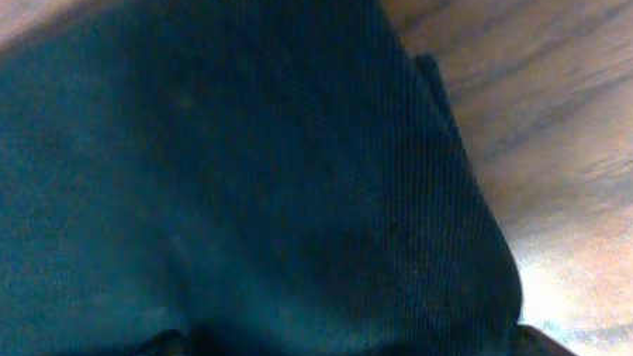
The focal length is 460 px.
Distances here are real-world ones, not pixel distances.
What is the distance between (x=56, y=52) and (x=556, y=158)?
106 millimetres

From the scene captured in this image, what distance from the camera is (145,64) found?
0.094 m

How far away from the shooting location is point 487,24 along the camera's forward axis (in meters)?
0.087

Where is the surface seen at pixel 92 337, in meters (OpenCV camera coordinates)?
(-0.057, 0.041, 0.118)

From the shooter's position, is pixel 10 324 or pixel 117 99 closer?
pixel 117 99

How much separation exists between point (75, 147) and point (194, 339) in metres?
0.051

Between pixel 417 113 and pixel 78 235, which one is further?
pixel 78 235

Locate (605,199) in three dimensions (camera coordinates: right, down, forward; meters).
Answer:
(0.064, 0.005, 0.097)

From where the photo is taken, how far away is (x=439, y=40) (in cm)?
8.9

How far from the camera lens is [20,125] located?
102mm

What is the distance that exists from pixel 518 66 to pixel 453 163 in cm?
2.4

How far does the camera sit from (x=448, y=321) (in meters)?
0.090

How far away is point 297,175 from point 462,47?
0.042 m

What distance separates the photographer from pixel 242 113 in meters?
0.094

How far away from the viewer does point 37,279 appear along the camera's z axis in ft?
0.378

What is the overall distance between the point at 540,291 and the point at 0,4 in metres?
0.133

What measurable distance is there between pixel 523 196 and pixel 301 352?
2.35 inches

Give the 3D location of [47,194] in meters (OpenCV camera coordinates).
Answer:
(-0.061, 0.004, 0.108)

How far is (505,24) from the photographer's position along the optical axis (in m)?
0.087

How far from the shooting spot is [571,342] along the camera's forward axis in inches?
4.32

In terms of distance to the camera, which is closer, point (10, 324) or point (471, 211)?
point (471, 211)
